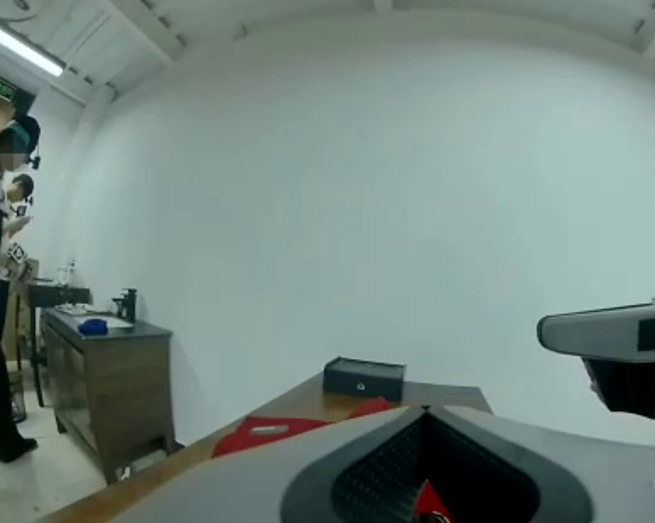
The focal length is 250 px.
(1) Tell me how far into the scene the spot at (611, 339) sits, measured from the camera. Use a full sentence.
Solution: From where the picture was taken, the spot at (611, 339) is about 3.2 inches away.
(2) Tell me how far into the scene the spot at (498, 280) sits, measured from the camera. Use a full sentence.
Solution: From where the picture was taken, the spot at (498, 280) is about 29.4 inches away.
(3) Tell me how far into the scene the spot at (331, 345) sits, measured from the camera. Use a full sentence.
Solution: From where the picture was taken, the spot at (331, 345) is about 37.5 inches away.
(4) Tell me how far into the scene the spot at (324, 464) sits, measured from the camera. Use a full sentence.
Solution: From where the picture was taken, the spot at (324, 464) is about 2.5 inches away.
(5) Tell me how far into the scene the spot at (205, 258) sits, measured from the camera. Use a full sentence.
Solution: From where the picture was taken, the spot at (205, 258) is about 50.3 inches away.
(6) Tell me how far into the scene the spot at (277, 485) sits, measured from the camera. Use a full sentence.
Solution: From where the picture was taken, the spot at (277, 485) is about 2.1 inches away.
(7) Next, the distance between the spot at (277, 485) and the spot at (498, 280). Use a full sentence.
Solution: Going straight from the spot at (277, 485) to the spot at (498, 280) covers 36.2 inches.
